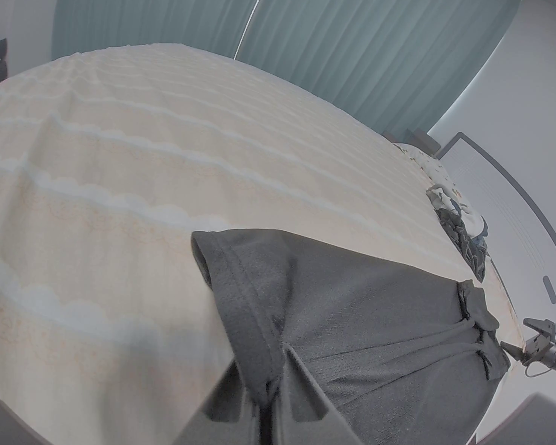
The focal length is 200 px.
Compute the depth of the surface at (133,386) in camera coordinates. ~2.0 inches
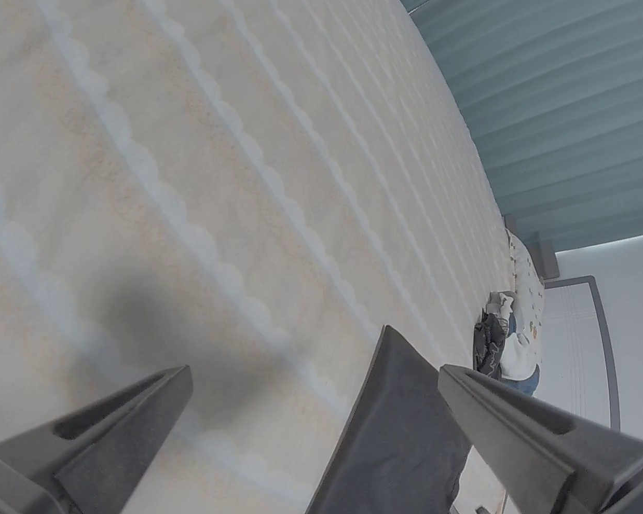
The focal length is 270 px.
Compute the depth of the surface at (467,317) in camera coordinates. ~19.4 inches
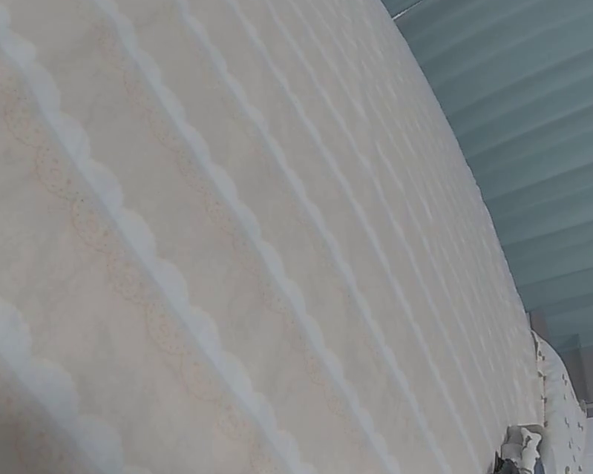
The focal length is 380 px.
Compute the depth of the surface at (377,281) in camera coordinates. ~13.9 inches
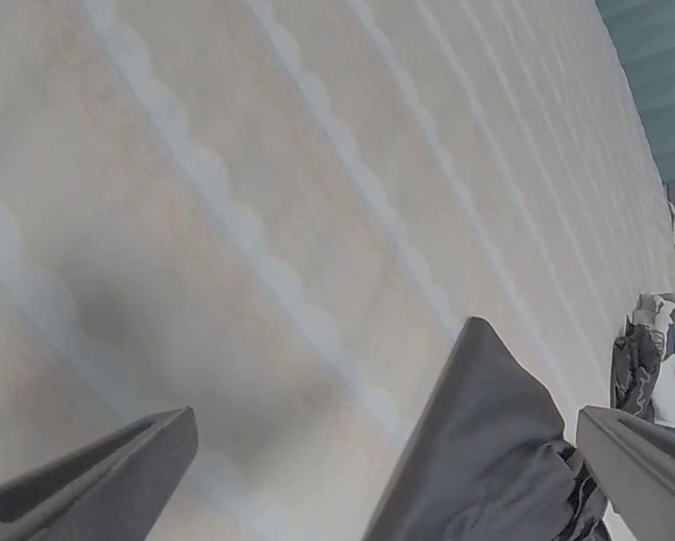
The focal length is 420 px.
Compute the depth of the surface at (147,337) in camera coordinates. ~5.6 inches
